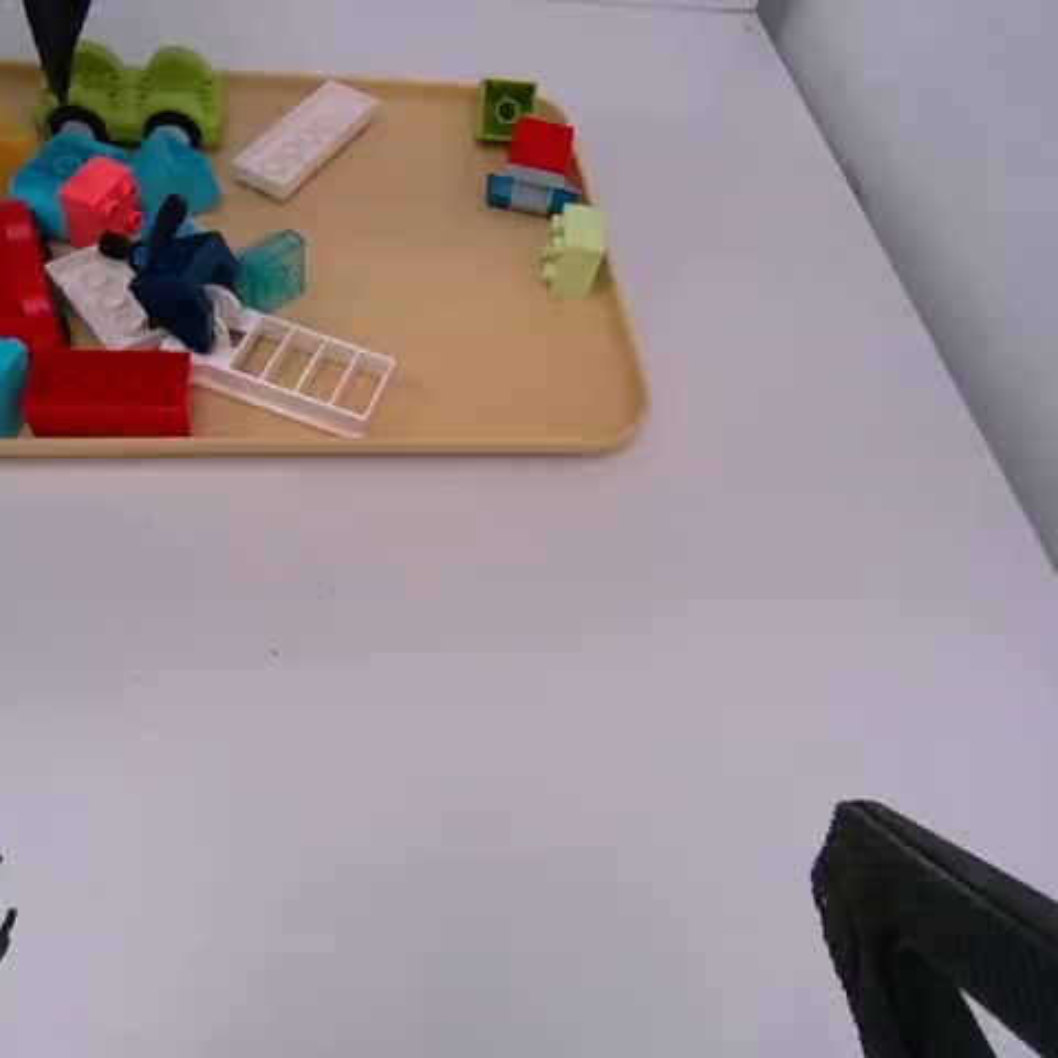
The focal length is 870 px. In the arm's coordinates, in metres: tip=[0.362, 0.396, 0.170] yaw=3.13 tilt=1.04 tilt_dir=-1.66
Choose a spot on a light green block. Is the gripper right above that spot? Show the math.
Light green block: at (574, 252)
Going straight down, the gripper lands at: (336, 1016)
Offset right in the picture ≈ 0.100 m
Offset up in the picture ≈ 0.321 m
Picture right, in the arm's axes = (cos(yaw), sin(yaw)) = (cos(3.13), sin(3.13)) = (-1.000, 0.012)
Picture up, in the arm's axes = (-sin(yaw), cos(yaw)) = (-0.012, -1.000)
Move = offset right × picture right + offset up × picture up = 0.100 × (-1.000, 0.012) + 0.321 × (-0.012, -1.000) = (-0.104, -0.320) m
Goal = tip + move = (0.362, 0.396) + (-0.104, -0.320) = (0.258, 0.076) m
Distance to move = √((-0.104)² + (-0.320)²) = 0.336 m
Lined up (within 0.02 m)? 0.336 ≥ 0.02, so no
